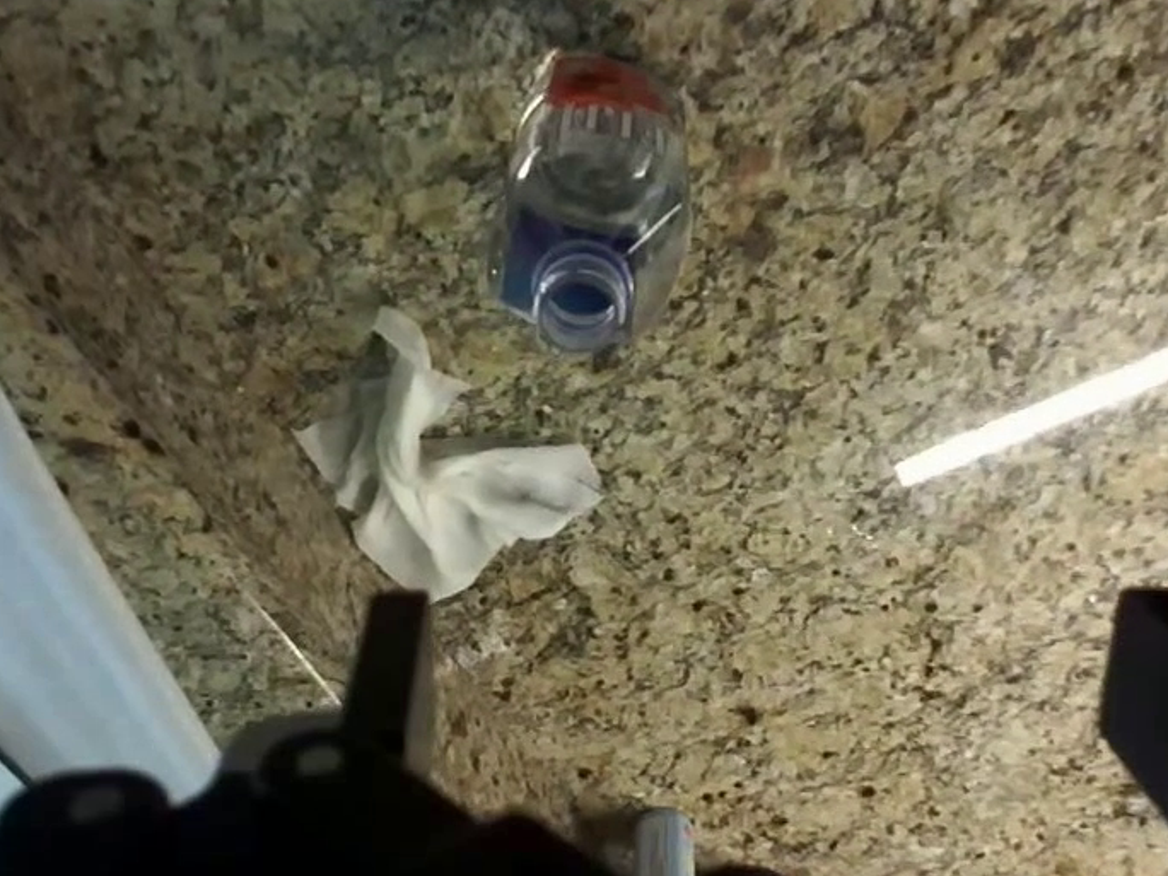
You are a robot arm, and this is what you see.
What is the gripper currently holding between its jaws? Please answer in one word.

Nothing

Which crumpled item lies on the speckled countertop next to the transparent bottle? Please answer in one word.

Tissue

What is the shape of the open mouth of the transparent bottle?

Round, like a ring

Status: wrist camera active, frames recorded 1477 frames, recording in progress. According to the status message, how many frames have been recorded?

The status message reports 1477 frames recorded.

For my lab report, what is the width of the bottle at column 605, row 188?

I'd estimate 7.0 cm.

